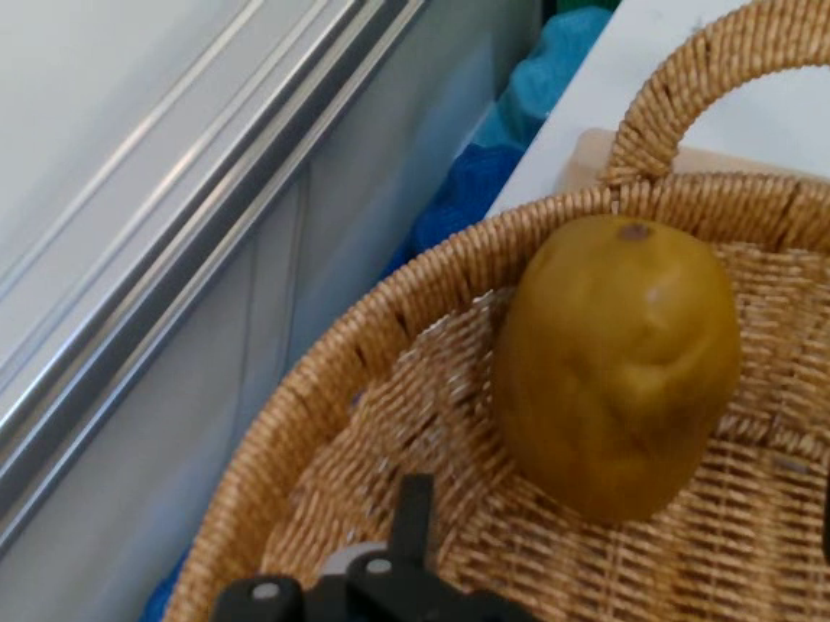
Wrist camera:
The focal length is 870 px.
Suppose the lens faces north horizontally: is the metal rail seen at 174,274 more to the east or west of the image centre?
1: west 2: east
Answer: 1
With x increasing rightward in the image, would sorting the list [the metal rail seen at 174,274, the yellow-brown potato seen at 618,363] by ascending x leave it unchanged?
1: no 2: yes
Answer: 2
Does the metal rail seen at 174,274 fail to be farther from the camera than the yellow-brown potato seen at 618,363?
1: no 2: yes
Answer: 1
